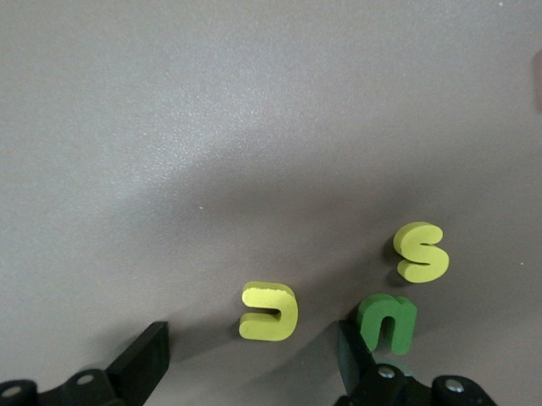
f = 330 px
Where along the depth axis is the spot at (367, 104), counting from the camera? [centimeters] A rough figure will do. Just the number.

14

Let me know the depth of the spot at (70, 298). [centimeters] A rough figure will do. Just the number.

14

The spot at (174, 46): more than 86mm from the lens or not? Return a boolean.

true

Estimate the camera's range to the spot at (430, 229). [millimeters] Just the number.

137

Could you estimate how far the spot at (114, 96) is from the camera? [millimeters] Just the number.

131

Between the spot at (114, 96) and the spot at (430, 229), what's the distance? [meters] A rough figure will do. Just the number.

0.14

